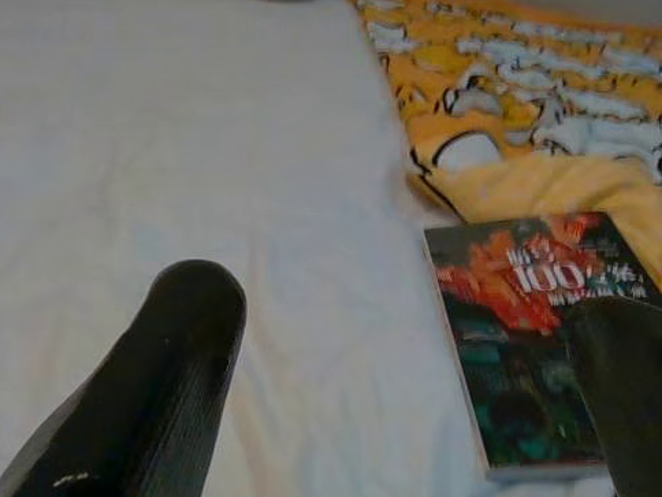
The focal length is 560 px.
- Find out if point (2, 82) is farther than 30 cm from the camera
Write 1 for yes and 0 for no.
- 1
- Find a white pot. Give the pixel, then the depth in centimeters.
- No white pot in view, so I can't say.
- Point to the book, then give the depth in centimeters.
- (525, 337), 32 cm
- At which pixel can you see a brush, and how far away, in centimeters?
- I can't spot any brush.
